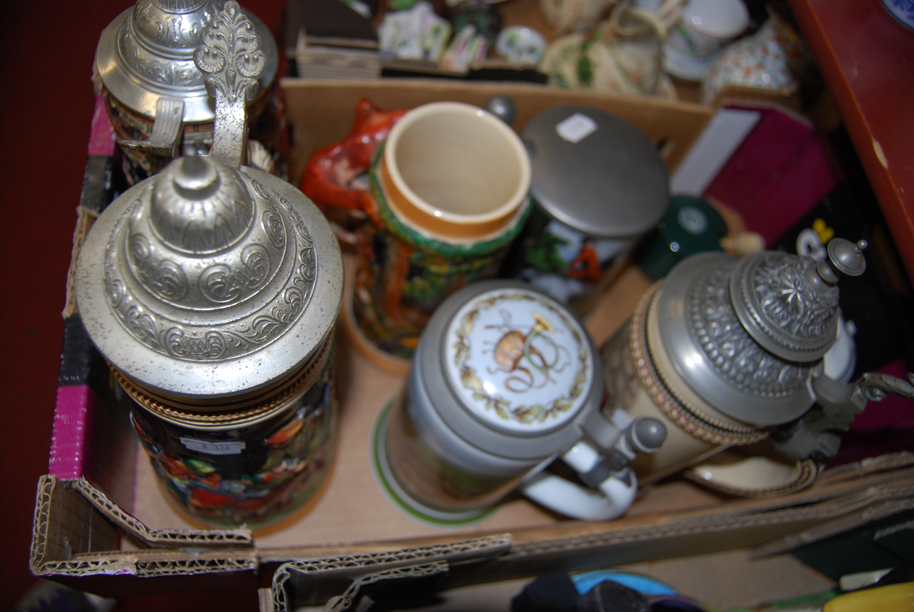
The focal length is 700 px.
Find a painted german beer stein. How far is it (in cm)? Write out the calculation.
Position in the image: (505, 414)
Edge pixels: (392, 403), (664, 431)
Size in the image = sqrt((664 - 392)**2 + (431 - 403)**2) = 273 px
Actual size ~ 12.3 cm
Depth = focal length * actual size / size in the image = 700 * 12.3 / 273 = 31.5 cm
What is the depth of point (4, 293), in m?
0.42
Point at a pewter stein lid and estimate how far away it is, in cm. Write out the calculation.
Position in the image: (755, 327)
Edge pixels: (678, 371), (865, 262)
Size in the image = sqrt((865 - 678)**2 + (371 - 262)**2) = 216 px
Actual size ~ 9.4 cm
Depth = focal length * actual size / size in the image = 700 * 9.4 / 216 = 30.5 cm
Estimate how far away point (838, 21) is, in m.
0.32
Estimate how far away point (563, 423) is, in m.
0.30
